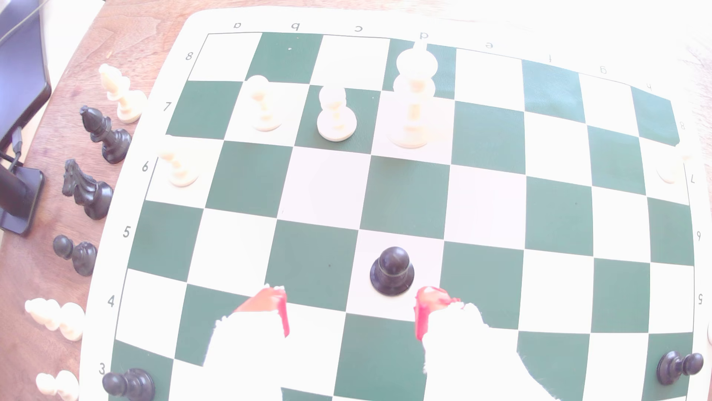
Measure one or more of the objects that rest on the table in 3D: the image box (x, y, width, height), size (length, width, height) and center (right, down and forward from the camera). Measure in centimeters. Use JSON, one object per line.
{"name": "white chess bishop", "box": [25, 298, 60, 43], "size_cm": [1.9, 1.3, 4.4], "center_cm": [-14.8, 5.6, 16.9]}
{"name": "white chess bishop", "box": [388, 41, 50, 108], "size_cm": [2.9, 1.7, 4.3], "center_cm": [2.5, -4.6, 20.0]}

